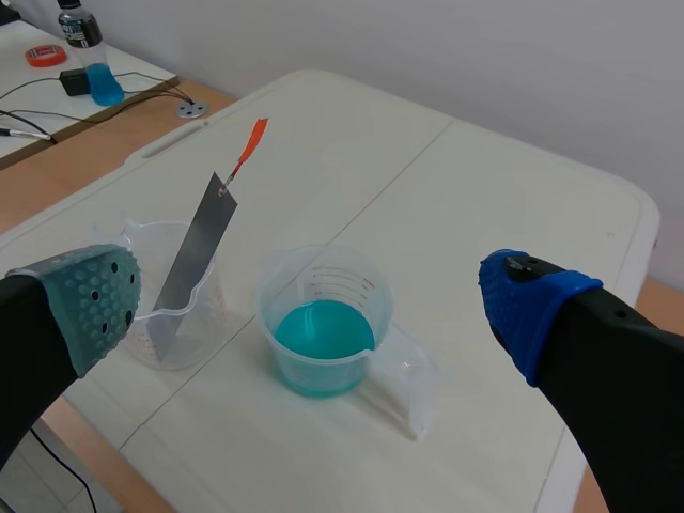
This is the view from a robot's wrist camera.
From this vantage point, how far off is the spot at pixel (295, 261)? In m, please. 0.310
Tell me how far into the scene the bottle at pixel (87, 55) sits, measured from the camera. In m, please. 0.889
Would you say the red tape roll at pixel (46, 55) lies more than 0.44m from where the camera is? yes
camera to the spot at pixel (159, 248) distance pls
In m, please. 0.330
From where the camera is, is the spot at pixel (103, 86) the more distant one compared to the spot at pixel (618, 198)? yes
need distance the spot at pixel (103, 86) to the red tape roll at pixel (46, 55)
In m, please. 0.310
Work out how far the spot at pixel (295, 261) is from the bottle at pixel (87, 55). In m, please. 0.894
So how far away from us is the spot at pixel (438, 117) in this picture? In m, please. 0.594
